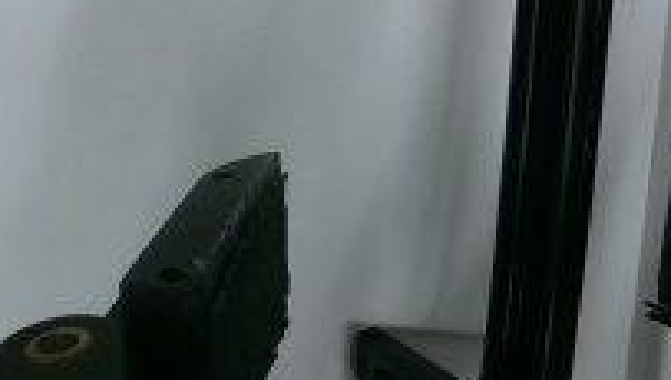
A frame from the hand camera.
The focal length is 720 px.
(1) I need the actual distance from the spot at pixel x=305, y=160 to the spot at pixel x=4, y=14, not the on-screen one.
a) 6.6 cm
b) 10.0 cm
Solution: a
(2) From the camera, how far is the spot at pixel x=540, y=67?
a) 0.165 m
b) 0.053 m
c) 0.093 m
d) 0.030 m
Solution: c
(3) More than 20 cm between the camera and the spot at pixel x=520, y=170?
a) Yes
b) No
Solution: b
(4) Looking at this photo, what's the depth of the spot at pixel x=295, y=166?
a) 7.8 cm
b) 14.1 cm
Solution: b
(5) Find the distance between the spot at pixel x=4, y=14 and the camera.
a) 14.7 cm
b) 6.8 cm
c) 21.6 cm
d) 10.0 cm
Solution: a
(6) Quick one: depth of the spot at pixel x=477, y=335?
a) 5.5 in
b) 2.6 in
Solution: a
